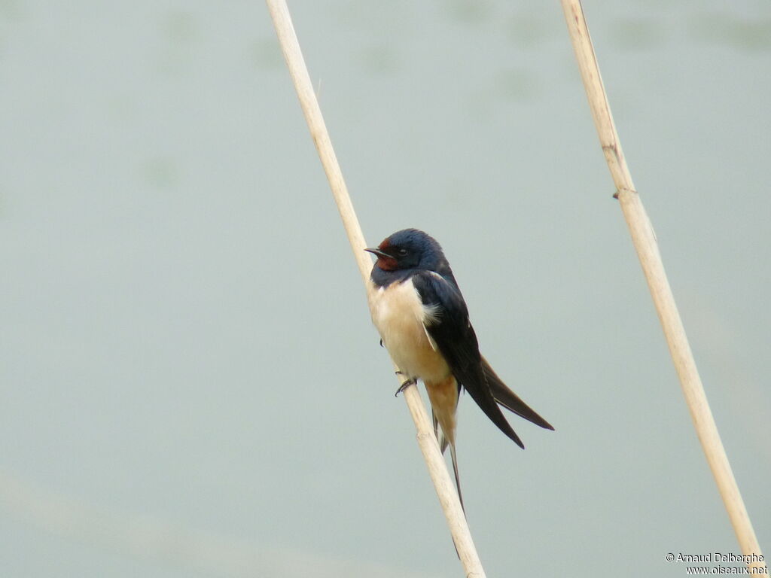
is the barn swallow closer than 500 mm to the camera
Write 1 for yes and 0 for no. 0
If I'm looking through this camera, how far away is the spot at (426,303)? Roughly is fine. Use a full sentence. Seen from the camera, the spot at (426,303) lies at a depth of 803 mm.
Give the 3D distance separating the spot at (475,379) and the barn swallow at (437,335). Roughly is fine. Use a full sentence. The direct distance between the spot at (475,379) and the barn swallow at (437,335) works out to 33 mm.
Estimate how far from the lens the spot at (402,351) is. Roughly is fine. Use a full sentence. The distance between the lens and the spot at (402,351) is 811 mm.
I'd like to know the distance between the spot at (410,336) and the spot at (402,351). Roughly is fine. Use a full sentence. The real-world distance between the spot at (410,336) and the spot at (402,351) is approximately 9 mm.
